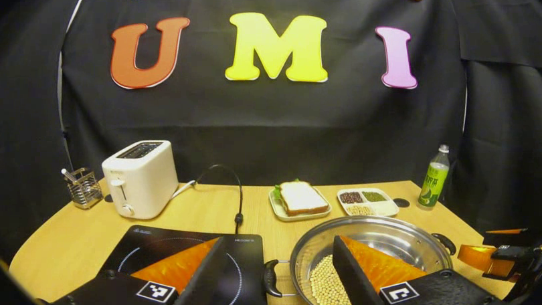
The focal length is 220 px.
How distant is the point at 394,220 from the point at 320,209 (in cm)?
18.7

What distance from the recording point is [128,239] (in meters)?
0.307

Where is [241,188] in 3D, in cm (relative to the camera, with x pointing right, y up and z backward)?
(-8.8, -12.1, -61.4)

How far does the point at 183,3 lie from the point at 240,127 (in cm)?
60.9

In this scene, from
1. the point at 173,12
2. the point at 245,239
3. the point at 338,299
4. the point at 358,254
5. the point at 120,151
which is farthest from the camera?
the point at 173,12

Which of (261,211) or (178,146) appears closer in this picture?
(261,211)

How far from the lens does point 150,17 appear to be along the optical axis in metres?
0.555

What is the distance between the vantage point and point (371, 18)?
2.059ft

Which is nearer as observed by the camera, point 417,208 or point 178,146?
point 417,208

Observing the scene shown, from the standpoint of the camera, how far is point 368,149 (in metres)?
0.764

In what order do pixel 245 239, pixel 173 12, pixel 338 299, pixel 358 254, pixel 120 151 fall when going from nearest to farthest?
pixel 358 254 → pixel 338 299 → pixel 245 239 → pixel 120 151 → pixel 173 12

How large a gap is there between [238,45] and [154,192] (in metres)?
0.586

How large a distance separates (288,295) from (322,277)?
6.1 cm

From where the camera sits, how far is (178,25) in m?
0.589

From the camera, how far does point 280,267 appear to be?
33.1 centimetres

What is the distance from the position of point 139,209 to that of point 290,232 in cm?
35.5

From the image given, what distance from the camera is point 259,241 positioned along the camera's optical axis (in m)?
0.360

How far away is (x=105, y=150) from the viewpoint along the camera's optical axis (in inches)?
26.39

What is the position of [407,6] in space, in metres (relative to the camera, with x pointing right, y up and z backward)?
(0.601, 0.758, -0.592)

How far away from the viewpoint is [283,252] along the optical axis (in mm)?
377

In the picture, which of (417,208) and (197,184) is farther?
(197,184)

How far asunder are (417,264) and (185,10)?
1.050 m

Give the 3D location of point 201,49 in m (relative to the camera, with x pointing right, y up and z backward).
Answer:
(-0.249, 0.403, -0.634)
